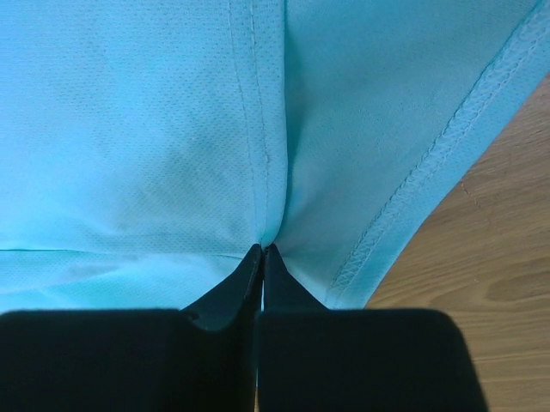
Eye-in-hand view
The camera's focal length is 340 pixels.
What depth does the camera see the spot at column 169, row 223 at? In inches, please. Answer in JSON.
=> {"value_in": 5.7}
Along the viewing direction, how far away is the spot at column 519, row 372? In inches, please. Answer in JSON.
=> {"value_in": 6.7}
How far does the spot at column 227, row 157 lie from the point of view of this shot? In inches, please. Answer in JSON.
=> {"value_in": 4.7}
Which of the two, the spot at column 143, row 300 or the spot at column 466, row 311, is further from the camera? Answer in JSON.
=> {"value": "spot at column 143, row 300"}
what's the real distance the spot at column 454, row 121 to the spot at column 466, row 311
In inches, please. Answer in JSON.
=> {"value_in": 3.7}
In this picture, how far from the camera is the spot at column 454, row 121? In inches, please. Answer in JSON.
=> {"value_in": 4.3}
